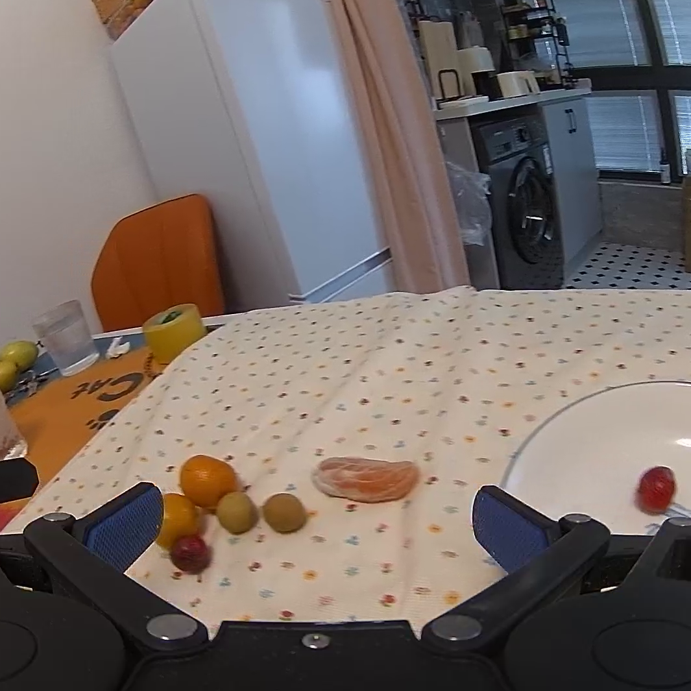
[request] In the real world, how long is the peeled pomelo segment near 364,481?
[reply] 70 mm.
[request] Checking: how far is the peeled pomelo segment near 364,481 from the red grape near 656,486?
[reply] 179 mm.
